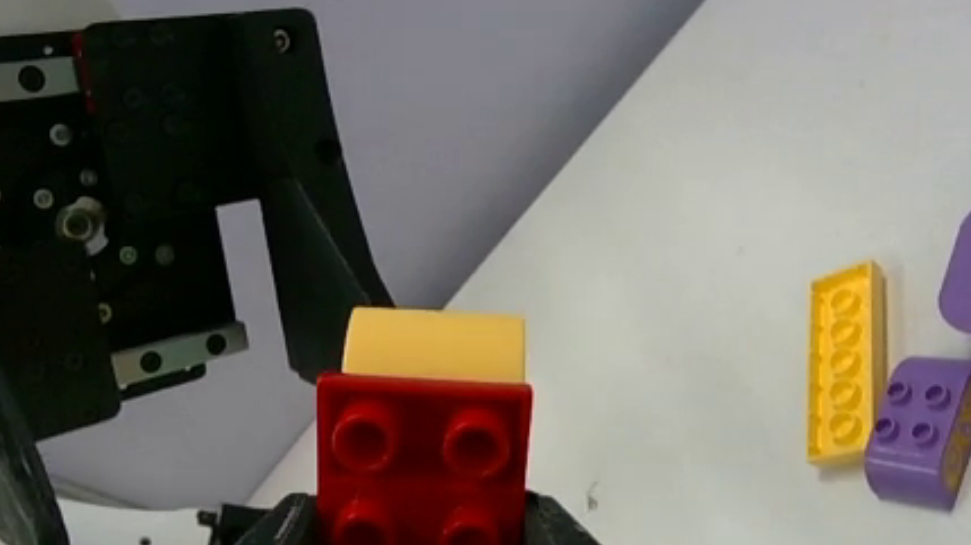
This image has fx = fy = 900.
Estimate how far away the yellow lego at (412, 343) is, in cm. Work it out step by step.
True span ~ 2.8 cm
Edges: (346, 339), (527, 350)
Span in pixels = sqrt((527 - 346)**2 + (350 - 339)**2) = 181 px
Depth = focal length * true span / span in pixels = 900 * 2.8 / 181 = 13.9 cm
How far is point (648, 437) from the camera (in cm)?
49.0
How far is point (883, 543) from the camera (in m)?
0.357
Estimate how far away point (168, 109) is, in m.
0.230
